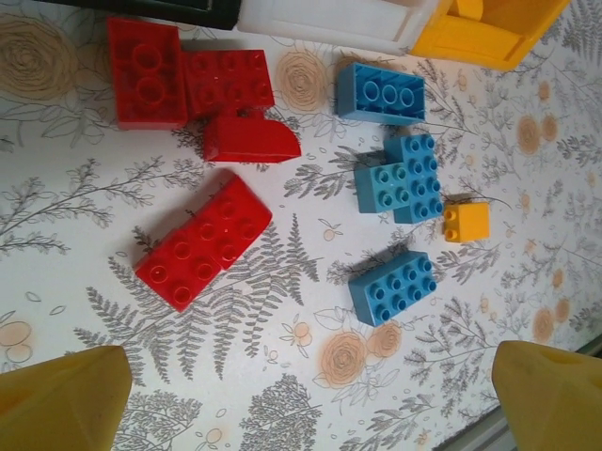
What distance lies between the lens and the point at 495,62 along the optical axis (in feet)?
0.950

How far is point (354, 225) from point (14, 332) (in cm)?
20.3

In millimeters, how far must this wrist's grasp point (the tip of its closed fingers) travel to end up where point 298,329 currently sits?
155

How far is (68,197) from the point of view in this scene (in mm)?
180

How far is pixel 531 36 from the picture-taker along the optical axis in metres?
0.280

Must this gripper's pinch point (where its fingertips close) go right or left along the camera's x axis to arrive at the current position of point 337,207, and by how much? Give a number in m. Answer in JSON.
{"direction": "right", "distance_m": 0.021}

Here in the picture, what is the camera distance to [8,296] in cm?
17.0

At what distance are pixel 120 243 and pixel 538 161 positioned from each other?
0.396m

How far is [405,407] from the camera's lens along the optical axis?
0.295 meters

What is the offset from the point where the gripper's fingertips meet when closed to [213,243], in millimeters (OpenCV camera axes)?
(-50, -25, 102)

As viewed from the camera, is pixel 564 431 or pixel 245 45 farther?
pixel 245 45

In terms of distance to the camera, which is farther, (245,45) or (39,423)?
(245,45)

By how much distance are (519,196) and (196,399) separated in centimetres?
34.2

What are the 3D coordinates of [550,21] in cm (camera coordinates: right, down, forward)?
(18.6, -15.4, 27.3)

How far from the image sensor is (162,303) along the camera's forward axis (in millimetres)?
203

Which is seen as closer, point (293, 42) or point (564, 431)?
point (564, 431)

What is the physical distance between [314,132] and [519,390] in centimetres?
19.7

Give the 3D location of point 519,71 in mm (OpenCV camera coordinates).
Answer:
(213, -153, 358)

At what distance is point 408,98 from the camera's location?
261mm

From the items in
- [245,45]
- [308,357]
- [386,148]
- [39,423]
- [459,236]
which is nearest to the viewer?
[39,423]

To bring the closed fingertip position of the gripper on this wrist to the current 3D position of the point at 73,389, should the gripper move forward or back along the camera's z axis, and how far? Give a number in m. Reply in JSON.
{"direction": "back", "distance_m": 0.020}

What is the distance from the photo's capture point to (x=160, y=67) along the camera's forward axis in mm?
180

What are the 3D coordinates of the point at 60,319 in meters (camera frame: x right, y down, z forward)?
(-0.121, 0.047, 0.180)

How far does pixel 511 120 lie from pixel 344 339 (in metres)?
0.268

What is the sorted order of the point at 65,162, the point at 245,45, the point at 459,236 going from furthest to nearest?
the point at 459,236 > the point at 245,45 > the point at 65,162

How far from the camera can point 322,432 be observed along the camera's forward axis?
25.7 centimetres

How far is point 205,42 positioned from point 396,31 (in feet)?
0.390
